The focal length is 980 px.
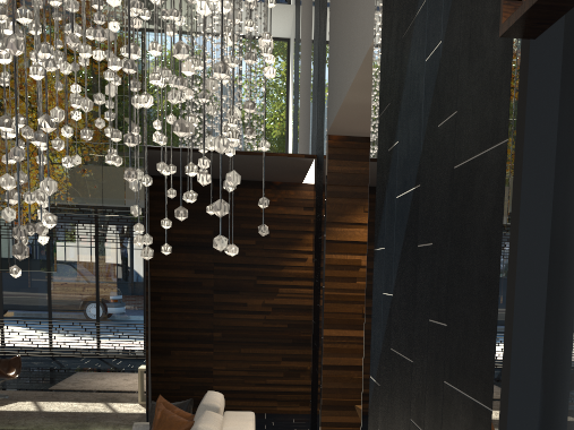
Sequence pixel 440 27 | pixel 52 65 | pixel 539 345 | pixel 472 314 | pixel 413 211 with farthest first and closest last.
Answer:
pixel 413 211 > pixel 440 27 > pixel 52 65 > pixel 472 314 > pixel 539 345

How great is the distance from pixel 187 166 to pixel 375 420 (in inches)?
52.5

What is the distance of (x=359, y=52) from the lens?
5.40 metres

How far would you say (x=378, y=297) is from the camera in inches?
162

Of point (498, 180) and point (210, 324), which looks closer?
point (498, 180)

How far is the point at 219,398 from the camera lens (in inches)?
272

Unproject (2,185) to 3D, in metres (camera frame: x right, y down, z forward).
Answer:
(-0.83, -0.07, 3.08)

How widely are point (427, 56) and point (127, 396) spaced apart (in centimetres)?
662

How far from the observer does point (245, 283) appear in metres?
12.1

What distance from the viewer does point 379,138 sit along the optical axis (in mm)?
4318

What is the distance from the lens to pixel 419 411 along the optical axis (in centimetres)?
295

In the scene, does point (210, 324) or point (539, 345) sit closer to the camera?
point (539, 345)

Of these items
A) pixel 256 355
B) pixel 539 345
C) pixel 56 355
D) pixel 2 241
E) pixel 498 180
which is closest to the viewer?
pixel 539 345

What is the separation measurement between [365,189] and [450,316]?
5.37 metres

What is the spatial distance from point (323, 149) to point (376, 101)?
380 cm

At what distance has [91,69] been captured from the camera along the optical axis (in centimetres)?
834

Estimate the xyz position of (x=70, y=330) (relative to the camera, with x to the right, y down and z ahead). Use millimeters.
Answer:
(-1963, 1061, 9129)

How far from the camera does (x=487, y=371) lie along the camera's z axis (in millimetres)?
2084

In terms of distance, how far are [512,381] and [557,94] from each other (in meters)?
0.48

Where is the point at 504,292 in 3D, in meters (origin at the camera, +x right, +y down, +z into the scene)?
(0.44, 0.15, 1.98)

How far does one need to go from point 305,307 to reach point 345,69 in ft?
20.3

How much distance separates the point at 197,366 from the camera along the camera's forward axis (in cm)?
1202

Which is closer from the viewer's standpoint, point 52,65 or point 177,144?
point 52,65
